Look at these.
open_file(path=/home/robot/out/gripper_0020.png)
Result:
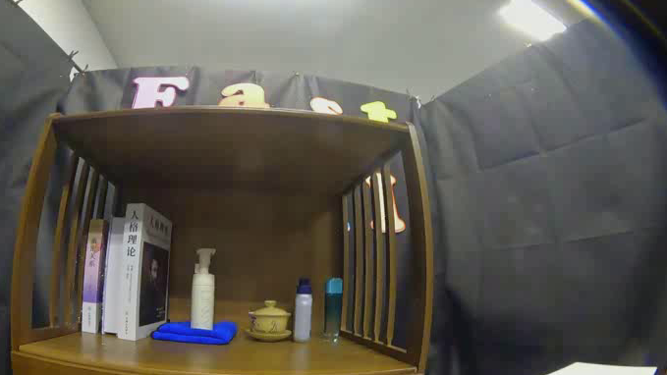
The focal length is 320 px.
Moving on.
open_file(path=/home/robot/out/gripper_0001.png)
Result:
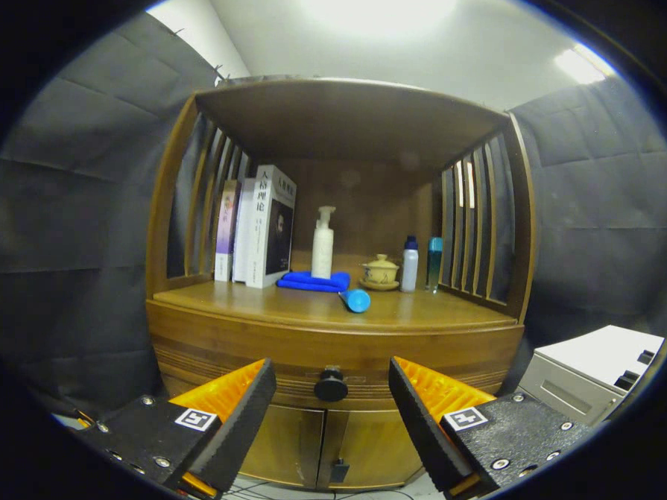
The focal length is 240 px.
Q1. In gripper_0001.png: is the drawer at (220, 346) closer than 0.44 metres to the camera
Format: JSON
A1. {"estimate": true}

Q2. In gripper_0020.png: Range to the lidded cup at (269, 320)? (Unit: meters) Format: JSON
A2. {"estimate_m": 0.515}

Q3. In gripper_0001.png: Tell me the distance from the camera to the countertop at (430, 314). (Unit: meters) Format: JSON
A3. {"estimate_m": 0.317}

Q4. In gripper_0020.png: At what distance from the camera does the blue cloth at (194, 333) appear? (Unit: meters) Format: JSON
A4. {"estimate_m": 0.438}

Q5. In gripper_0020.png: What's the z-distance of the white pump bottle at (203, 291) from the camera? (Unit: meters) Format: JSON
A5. {"estimate_m": 0.516}

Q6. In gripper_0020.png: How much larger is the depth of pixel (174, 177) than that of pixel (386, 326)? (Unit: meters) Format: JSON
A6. {"estimate_m": 0.151}

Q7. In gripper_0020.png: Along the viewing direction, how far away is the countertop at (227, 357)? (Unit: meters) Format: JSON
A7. {"estimate_m": 0.358}

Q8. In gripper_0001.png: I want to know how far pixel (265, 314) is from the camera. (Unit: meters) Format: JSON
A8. {"estimate_m": 0.273}

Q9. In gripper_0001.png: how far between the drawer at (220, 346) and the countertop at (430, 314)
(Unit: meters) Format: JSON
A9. {"estimate_m": 0.284}

